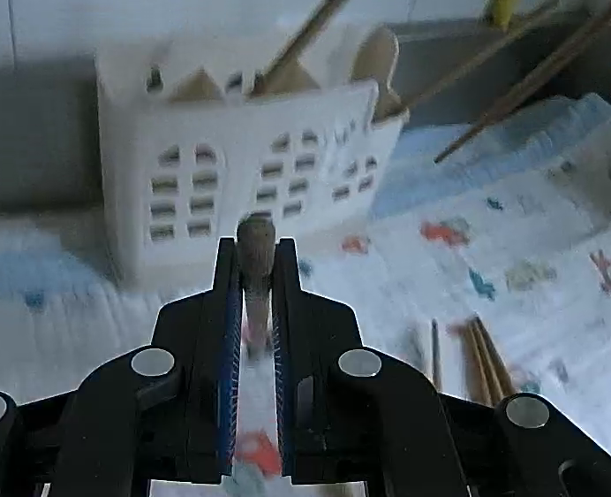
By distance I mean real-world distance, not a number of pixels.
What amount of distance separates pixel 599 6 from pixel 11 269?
0.701 metres

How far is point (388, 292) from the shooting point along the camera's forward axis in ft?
1.238

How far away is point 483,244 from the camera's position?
0.426 meters

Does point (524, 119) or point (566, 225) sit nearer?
point (566, 225)

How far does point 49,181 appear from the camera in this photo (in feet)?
1.145

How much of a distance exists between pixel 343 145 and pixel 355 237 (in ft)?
0.344

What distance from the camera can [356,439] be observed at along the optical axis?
0.073m

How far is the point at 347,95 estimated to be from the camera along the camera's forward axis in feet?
0.951

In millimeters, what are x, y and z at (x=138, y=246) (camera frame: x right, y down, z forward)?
(-97, 1, 309)

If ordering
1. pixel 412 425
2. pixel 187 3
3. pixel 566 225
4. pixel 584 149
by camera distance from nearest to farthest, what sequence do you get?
pixel 412 425 < pixel 187 3 < pixel 566 225 < pixel 584 149

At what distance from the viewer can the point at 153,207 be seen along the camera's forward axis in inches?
11.38

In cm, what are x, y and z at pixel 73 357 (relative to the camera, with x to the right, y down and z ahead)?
(-13.2, 6.9, 29.6)

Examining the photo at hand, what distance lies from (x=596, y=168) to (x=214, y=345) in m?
0.553

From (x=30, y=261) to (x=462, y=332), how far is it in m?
0.290

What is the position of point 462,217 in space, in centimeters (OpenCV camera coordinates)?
(13.2, -2.3, 44.7)

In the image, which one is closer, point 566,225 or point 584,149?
point 566,225

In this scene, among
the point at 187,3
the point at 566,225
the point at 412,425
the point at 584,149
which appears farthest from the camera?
the point at 584,149

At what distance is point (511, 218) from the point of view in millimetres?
455

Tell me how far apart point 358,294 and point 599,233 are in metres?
0.247

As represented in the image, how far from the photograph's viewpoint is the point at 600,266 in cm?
42.5

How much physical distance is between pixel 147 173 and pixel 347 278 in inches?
6.61

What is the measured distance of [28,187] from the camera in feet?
1.125
